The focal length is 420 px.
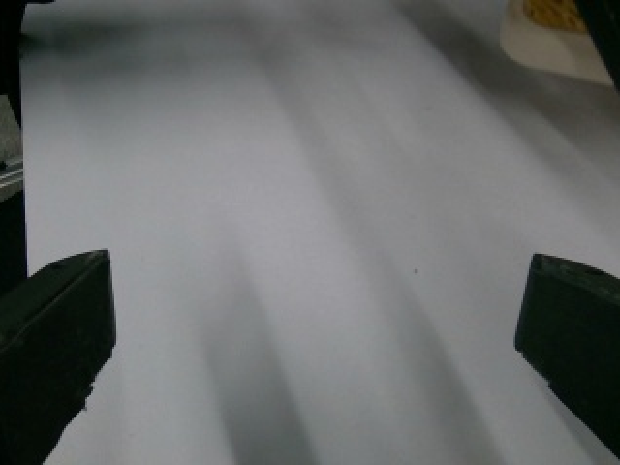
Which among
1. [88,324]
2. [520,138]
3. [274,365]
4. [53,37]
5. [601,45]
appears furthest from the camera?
[53,37]

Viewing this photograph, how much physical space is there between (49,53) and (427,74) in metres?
0.209

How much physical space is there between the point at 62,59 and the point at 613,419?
0.906 ft

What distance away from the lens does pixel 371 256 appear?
0.480 ft

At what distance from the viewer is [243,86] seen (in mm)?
196

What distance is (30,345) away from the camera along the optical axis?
53mm

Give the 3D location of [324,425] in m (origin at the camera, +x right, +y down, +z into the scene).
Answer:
(0.004, 0.056, 0.122)

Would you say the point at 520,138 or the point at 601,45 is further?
the point at 520,138

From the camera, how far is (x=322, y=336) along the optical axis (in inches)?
5.31

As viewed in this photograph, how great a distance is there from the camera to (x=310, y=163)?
169 millimetres

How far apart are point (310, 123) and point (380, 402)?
0.368 ft

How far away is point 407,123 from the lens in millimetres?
173

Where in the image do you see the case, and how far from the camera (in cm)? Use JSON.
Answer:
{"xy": [545, 33], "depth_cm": 12.5}

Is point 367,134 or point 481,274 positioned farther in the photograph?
point 367,134

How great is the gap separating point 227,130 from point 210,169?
0.021 m

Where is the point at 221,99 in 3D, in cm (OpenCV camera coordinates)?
(-4.1, -6.2, 19.3)

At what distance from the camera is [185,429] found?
12.5cm

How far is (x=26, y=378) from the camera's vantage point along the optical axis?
0.052 m
